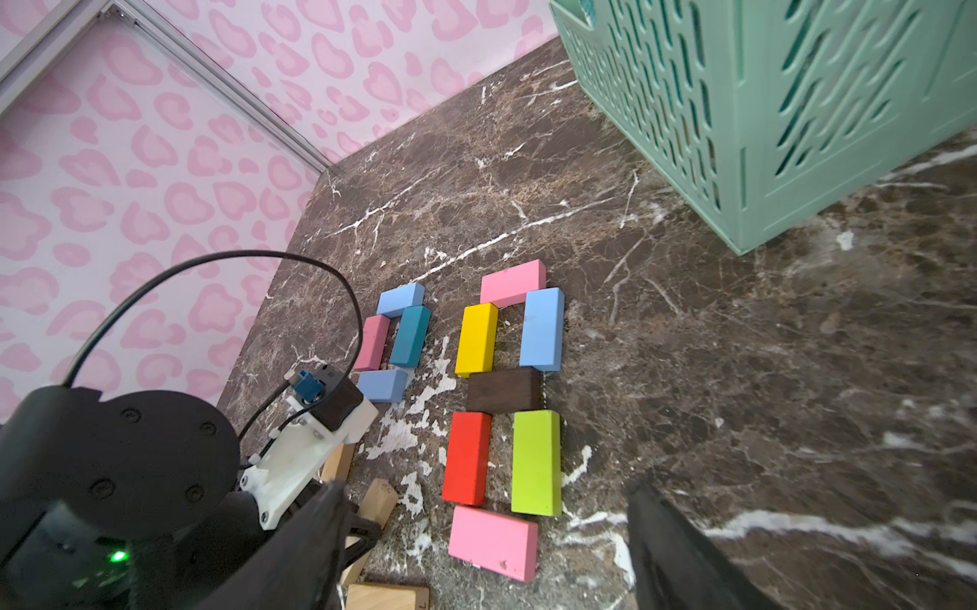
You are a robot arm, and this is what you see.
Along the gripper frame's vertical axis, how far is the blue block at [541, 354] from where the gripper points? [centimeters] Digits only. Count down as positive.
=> 5.9
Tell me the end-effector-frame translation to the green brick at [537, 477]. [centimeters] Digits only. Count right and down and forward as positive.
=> [3.3, 10.7, 9.2]
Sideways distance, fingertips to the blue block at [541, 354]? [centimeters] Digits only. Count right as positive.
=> 4.1
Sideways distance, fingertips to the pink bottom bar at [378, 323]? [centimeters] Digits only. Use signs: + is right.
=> -12.7
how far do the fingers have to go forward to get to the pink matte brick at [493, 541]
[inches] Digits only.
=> 2.9
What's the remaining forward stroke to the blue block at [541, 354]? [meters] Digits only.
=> 0.155
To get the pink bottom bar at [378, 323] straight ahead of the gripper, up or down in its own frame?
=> down
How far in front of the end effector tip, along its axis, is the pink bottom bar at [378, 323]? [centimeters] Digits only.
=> 28.5
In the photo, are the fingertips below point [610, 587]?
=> no
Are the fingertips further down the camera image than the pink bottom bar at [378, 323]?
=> yes
